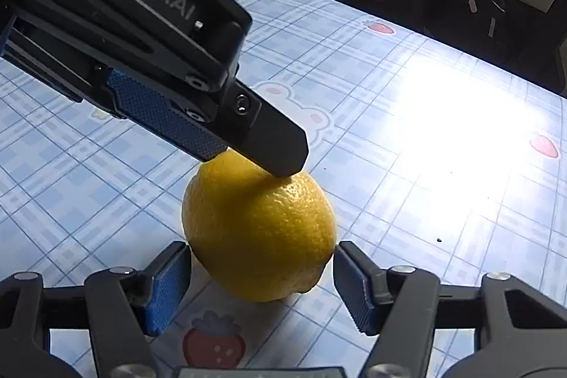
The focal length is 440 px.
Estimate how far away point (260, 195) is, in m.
0.133
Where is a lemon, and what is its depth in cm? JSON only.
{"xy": [261, 233], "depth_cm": 13.0}
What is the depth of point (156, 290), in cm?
10.2
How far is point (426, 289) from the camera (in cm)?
9.0
